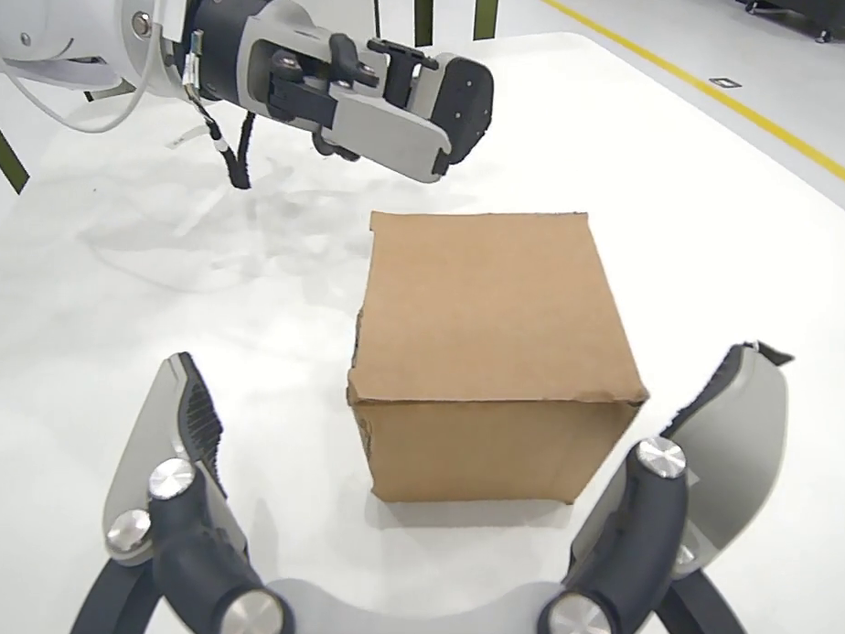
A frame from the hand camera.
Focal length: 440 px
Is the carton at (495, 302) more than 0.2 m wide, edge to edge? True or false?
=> false
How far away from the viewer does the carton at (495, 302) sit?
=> 13.7 cm
